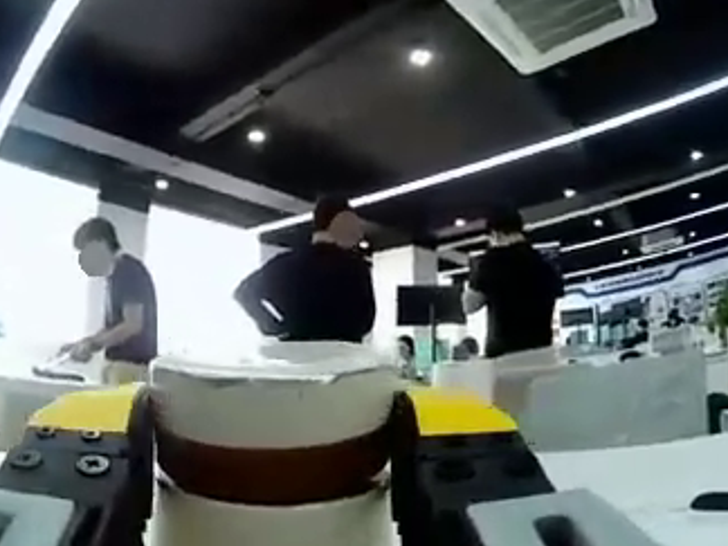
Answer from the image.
Between the spot at pixel x=634, y=257 and the spot at pixel x=88, y=138, the one more in the foreground is the spot at pixel x=88, y=138.
From the spot at pixel x=286, y=189 to the spot at pixel x=88, y=138 it is 7.3 ft.
Judging by eye, the spot at pixel x=286, y=189 is 16.9 ft from the camera.
